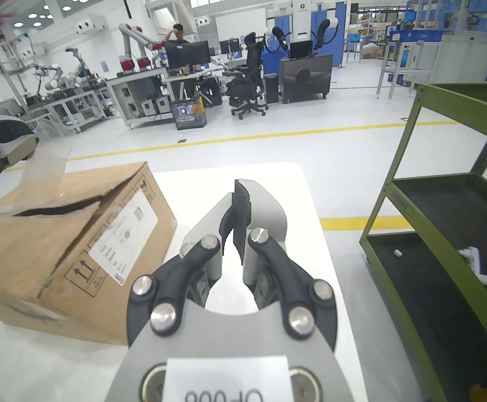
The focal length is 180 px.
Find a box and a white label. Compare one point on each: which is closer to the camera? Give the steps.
Box: at (66, 296), depth ≈ 17.0 cm
White label: at (119, 247), depth ≈ 24.4 cm
Compare the depths: 17.0 < 24.4
Closer to the camera: box
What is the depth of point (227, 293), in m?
0.29
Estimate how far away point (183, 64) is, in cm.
285.7
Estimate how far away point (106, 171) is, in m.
0.30
